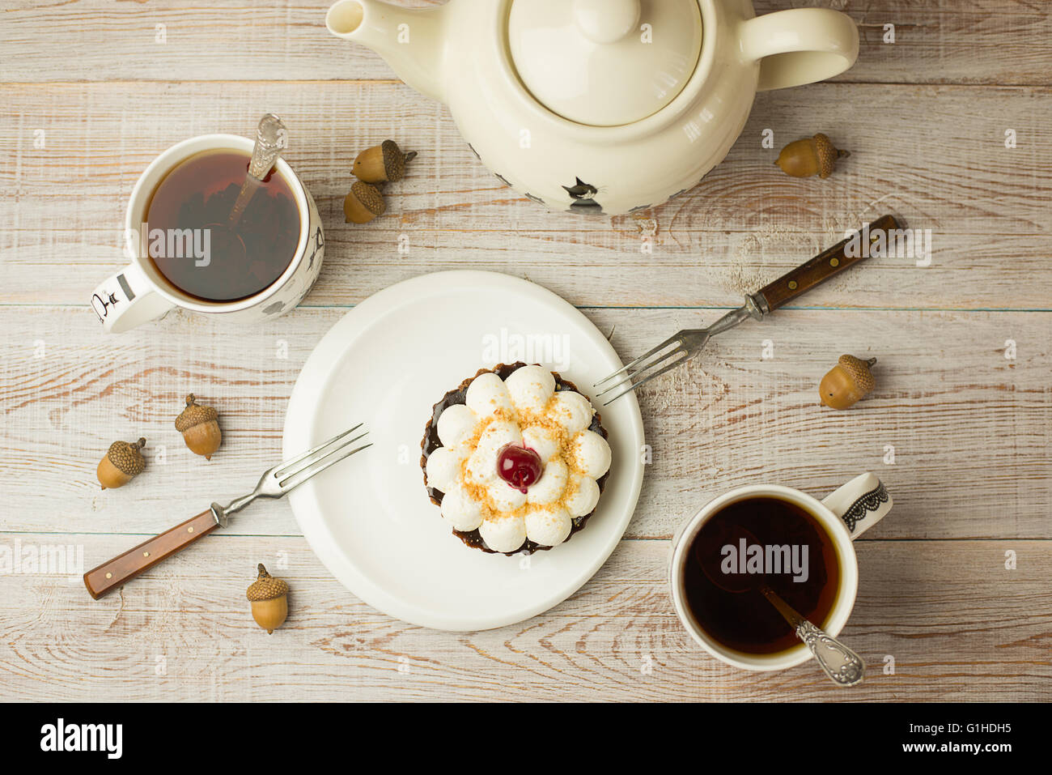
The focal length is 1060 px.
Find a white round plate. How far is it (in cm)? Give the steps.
Pixel: (398, 410)
Opposite edges: (439, 628), (451, 272)
Size in the image = sqrt((451 - 439)^2 + (628 - 272)^2) = 356 px
Physical size: about 18.5 cm
Depth = focal length * physical size / size in the image = 1060 * 18.5 / 356 = 55.1 cm
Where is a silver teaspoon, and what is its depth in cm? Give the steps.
Pixel: (820, 645)
Opposite edges: (761, 586), (859, 683)
Size in the image = sqrt((859 - 761)^2 + (683 - 586)^2) = 138 px
Physical size: about 6.1 cm
Depth = focal length * physical size / size in the image = 1060 * 6.1 / 138 = 46.9 cm
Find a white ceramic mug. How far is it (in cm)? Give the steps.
Pixel: (163, 297)
Opposite edges: (91, 295), (319, 221)
Size in the image = sqrt((319 - 91)^2 + (295 - 221)^2) = 240 px
Physical size: about 11.4 cm
Depth = focal length * physical size / size in the image = 1060 * 11.4 / 240 = 50.4 cm
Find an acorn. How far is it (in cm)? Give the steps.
Pixel: (810, 157)
Opposite edges: (774, 162), (849, 151)
Size in the image = sqrt((849 - 774)^2 + (162 - 151)^2) = 76 px
Physical size: about 4.0 cm
Depth = focal length * physical size / size in the image = 1060 * 4.0 / 76 = 55.8 cm
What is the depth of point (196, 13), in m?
0.571
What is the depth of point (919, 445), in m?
0.569
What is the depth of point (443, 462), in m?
0.517
